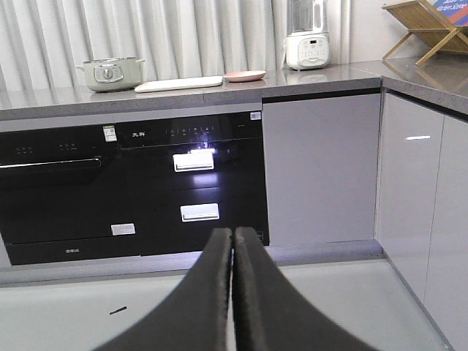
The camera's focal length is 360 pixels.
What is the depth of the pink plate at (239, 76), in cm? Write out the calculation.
Real span ≈ 17.4 cm
Opposite edges: (224, 78), (264, 74)
Span in the image = √((264 − 224)² + (78 − 74)²) = 40 px
Distance from the camera = focal length × real span / span in the image = 360 × 17.4 / 40 = 156.6 cm
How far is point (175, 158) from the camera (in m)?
1.506
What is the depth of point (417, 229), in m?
1.210
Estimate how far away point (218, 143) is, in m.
1.486
